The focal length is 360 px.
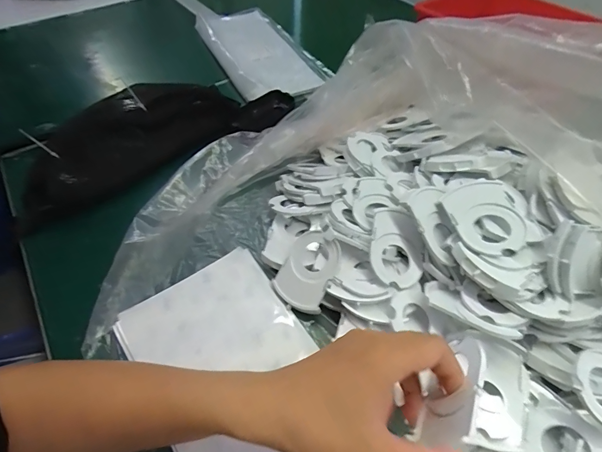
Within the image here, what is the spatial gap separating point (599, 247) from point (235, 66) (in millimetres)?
554

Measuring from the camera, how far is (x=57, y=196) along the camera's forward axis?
44.4 centimetres

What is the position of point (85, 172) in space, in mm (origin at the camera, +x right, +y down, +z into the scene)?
(-269, -67, 447)

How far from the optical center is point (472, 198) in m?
0.34

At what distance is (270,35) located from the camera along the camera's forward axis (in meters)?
0.72

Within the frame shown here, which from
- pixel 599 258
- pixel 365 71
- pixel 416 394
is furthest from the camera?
pixel 365 71

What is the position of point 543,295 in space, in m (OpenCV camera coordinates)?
(0.202, 0.058, 0.298)

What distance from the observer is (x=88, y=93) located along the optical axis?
785mm

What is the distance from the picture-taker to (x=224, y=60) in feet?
2.02

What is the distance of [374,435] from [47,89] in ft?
3.11

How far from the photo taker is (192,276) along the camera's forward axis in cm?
38.0

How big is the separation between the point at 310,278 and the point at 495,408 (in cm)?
18.1

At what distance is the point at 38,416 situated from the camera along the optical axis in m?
0.24

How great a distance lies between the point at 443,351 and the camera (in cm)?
22.2

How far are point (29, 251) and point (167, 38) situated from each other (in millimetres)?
672

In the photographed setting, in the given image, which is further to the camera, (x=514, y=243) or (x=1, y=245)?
(x=1, y=245)

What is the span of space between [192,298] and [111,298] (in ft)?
0.26

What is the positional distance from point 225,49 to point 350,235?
1.484 ft

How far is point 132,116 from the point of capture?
1.632ft

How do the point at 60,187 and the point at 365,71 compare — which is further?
the point at 365,71

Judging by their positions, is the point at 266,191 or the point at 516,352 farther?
the point at 266,191

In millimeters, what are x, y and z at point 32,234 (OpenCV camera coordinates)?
(-313, 10, 417)

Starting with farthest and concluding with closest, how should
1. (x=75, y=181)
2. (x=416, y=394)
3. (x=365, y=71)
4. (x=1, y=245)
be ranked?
(x=1, y=245)
(x=365, y=71)
(x=75, y=181)
(x=416, y=394)
